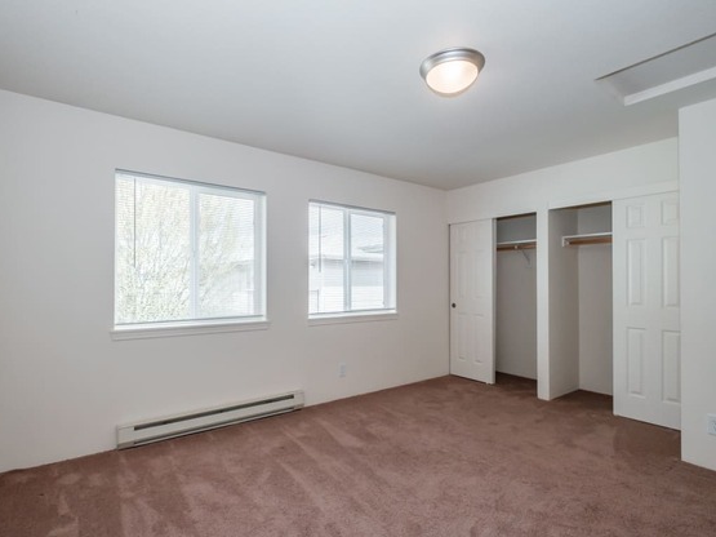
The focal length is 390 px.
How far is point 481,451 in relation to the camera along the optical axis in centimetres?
291

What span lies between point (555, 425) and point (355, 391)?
1.95 meters

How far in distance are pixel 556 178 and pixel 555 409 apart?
238 centimetres

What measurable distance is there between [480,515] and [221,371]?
89.3 inches

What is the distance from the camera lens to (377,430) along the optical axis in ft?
10.8

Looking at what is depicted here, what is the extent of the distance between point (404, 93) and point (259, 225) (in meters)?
1.84

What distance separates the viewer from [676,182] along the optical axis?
336 centimetres

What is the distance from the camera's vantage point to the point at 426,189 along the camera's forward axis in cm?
505

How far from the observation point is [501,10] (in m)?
1.77

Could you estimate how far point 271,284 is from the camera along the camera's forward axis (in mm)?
3674

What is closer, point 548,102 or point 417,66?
point 417,66

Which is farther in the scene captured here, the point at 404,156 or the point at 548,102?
the point at 404,156

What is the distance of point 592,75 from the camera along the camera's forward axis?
234 centimetres

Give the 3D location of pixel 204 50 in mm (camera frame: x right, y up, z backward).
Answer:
(-827, 1171, -2072)

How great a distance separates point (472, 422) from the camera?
11.4ft

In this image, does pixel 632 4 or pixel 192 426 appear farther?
pixel 192 426

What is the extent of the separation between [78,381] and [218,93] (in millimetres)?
2238

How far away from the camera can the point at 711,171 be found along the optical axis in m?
2.63

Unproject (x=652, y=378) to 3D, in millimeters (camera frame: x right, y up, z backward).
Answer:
(2660, -997, -3528)

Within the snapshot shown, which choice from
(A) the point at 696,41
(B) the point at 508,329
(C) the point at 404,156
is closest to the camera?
(A) the point at 696,41

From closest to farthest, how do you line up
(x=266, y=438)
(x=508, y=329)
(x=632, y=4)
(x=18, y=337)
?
(x=632, y=4)
(x=18, y=337)
(x=266, y=438)
(x=508, y=329)

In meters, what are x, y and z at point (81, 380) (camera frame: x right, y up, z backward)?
(-1.97, -0.80, -2.74)

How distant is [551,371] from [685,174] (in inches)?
91.1
